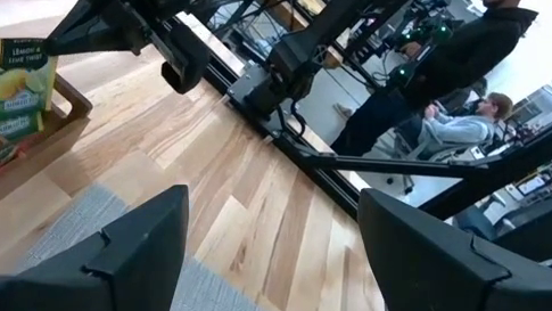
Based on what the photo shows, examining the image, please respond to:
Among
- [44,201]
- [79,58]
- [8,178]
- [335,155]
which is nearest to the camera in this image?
[8,178]

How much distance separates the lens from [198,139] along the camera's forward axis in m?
0.538

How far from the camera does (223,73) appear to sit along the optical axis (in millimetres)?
703

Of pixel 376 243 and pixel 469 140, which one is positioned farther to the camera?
pixel 469 140

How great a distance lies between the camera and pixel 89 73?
1.502 ft

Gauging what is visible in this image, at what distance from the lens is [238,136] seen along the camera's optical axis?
62.4 cm

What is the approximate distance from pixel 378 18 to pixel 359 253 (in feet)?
4.388

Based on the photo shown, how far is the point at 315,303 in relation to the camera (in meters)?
0.500

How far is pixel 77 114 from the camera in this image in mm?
336

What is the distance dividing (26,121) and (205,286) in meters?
0.239

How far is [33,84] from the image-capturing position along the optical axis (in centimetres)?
30.5

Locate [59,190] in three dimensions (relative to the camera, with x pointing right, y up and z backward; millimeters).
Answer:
(-205, -34, -334)

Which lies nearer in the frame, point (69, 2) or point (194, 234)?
point (194, 234)

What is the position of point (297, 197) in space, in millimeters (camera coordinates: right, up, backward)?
(35, -71, -636)

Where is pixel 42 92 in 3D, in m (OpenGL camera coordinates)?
(-0.213, 0.057, -0.318)

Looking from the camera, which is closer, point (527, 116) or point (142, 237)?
point (142, 237)

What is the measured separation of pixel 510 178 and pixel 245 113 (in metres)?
0.451

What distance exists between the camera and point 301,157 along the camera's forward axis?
697 millimetres

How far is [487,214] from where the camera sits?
2.901 meters

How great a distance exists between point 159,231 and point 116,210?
1.064 ft

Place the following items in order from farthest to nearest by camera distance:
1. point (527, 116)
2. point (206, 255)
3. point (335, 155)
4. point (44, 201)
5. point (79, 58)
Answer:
point (527, 116) → point (335, 155) → point (79, 58) → point (206, 255) → point (44, 201)

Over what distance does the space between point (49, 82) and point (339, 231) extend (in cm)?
51.4

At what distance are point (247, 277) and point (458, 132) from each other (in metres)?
3.022
